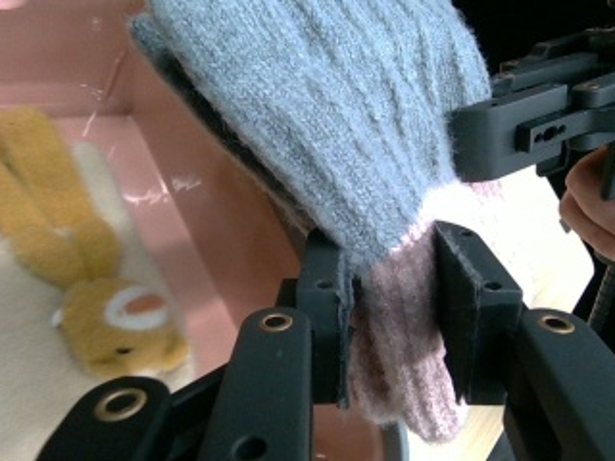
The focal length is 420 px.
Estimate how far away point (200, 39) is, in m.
0.078
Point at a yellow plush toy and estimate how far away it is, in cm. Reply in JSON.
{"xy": [10, 160], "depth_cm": 17.8}
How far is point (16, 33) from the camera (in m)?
0.190
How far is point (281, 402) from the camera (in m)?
0.053
